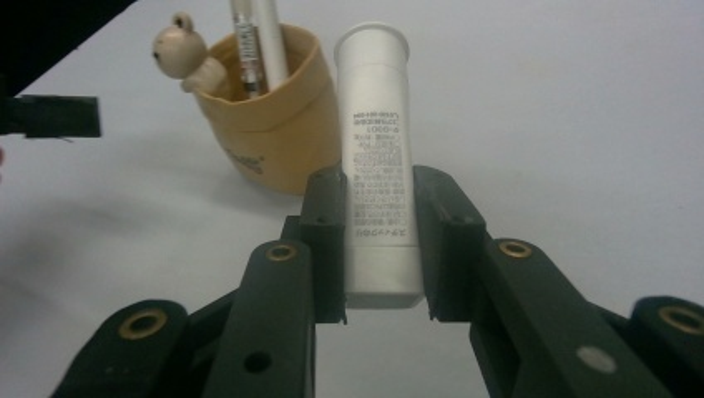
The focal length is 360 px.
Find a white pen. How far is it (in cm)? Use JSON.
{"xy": [278, 63], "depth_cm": 20.2}
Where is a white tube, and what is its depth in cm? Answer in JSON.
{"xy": [382, 252], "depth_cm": 7.9}
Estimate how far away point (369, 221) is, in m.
0.082
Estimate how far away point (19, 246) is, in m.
0.264
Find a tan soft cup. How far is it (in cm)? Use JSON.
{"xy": [278, 128], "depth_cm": 18.3}
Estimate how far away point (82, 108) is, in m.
0.203
